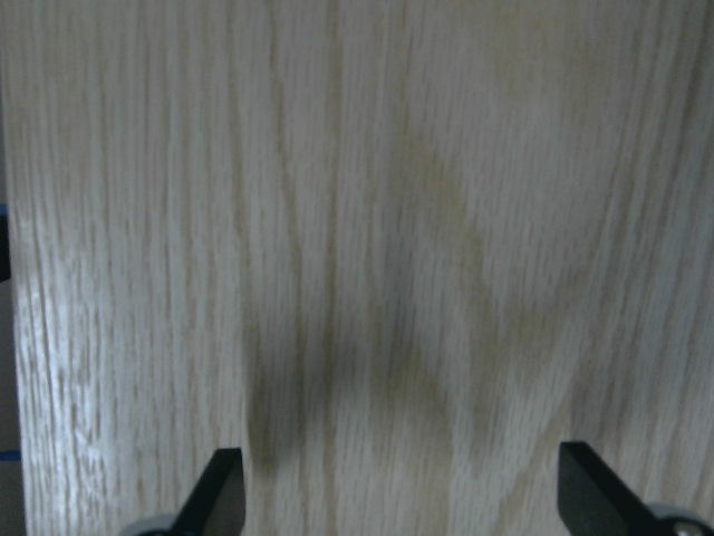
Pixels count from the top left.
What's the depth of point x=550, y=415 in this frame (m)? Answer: 0.18 m
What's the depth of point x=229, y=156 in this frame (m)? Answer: 0.16 m
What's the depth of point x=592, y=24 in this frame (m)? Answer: 0.16 m
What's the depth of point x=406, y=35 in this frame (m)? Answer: 0.16 m
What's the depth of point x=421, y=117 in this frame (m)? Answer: 0.16 m
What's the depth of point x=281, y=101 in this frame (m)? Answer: 0.16 m
